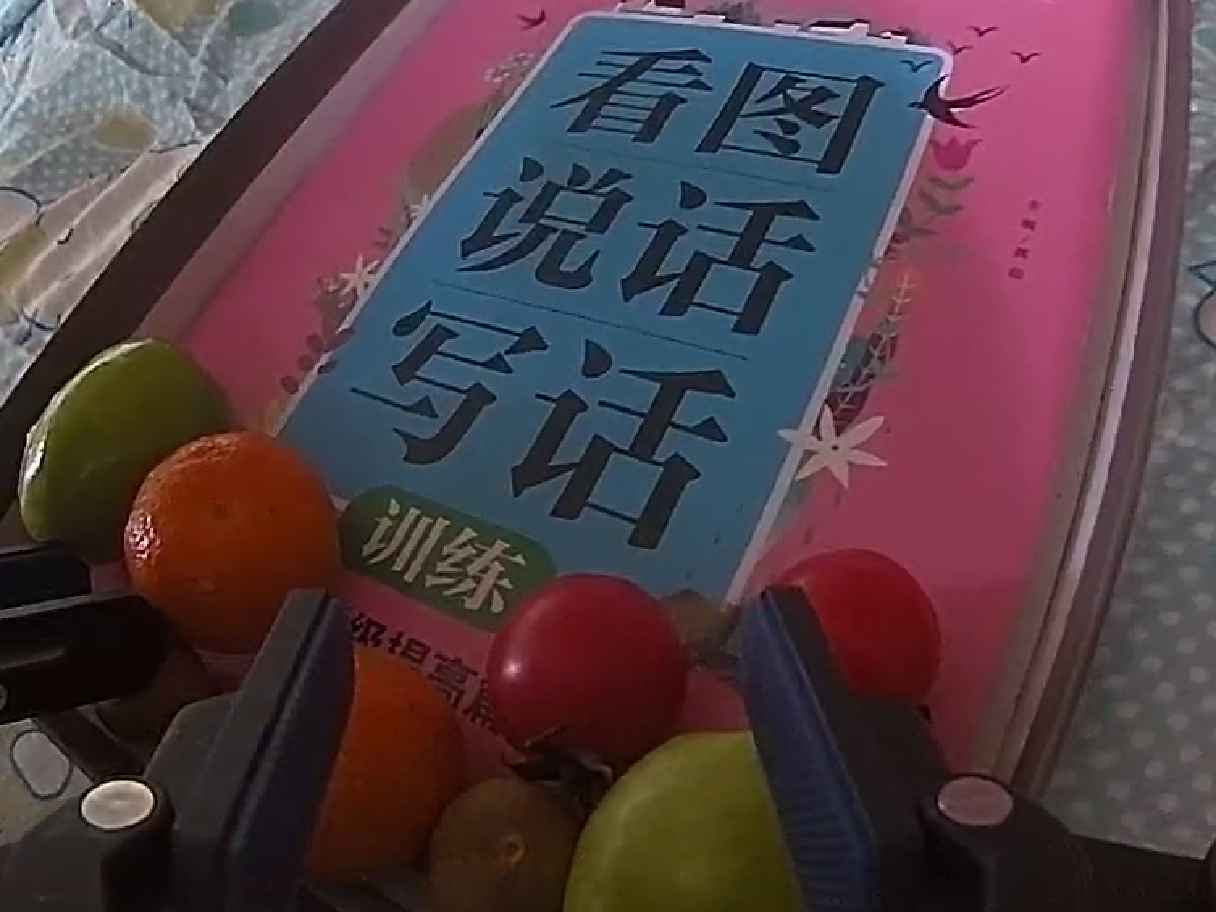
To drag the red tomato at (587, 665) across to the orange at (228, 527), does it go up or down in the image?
Up
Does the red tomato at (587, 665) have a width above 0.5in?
Yes
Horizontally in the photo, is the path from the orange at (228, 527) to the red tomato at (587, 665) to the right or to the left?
Right
